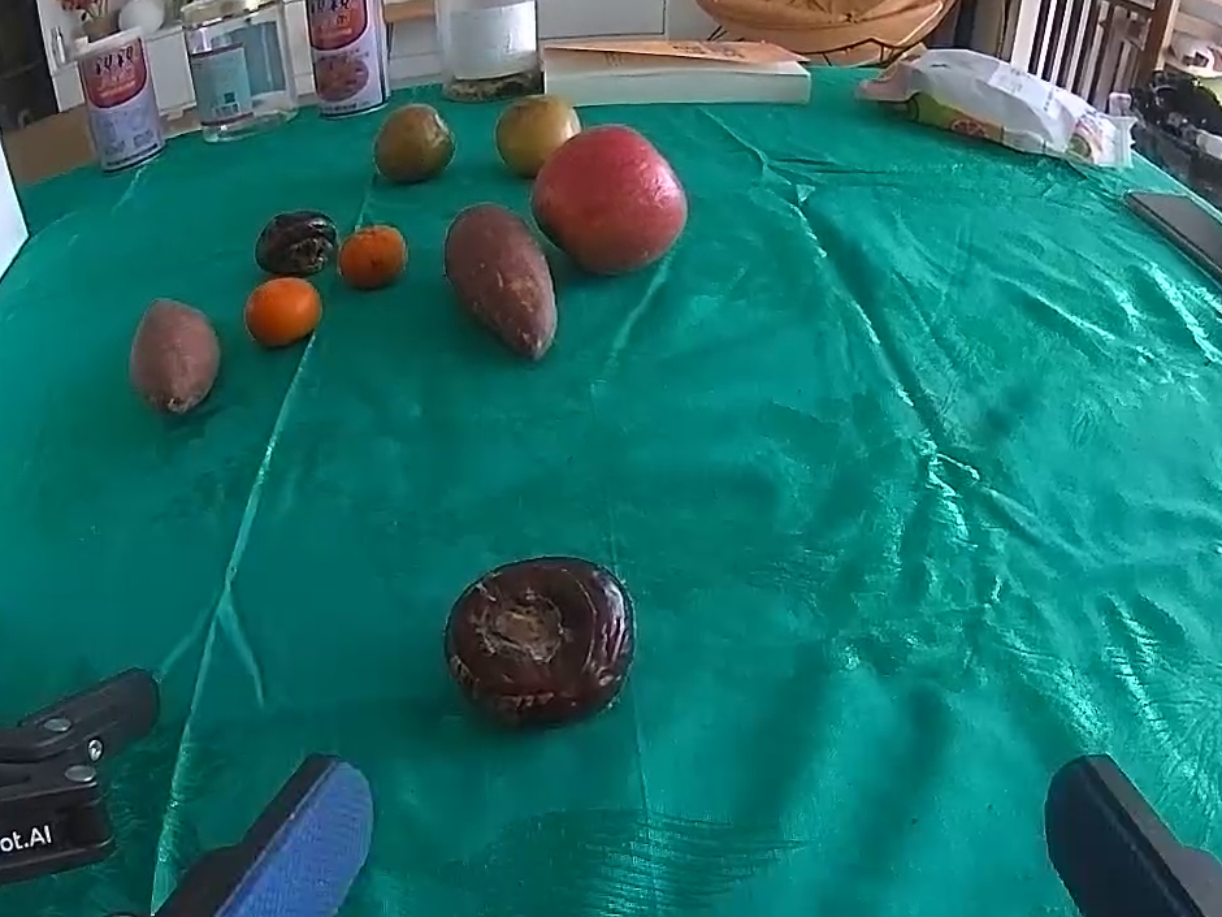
A scan reads the image's pixels row by row starting from the top. Which does it reach first, the dark fruit seen at (540, 640) or the large red fruit seen at (610, 198)? The large red fruit
If you ran a tape measure from the lens to each object, which of the dark fruit seen at (540, 640) or the large red fruit seen at (610, 198) would give the larger reading? The large red fruit
Rotating the picture 90 degrees counterclockwise, which would sit farther right, the large red fruit seen at (610, 198) or the dark fruit seen at (540, 640)? The dark fruit
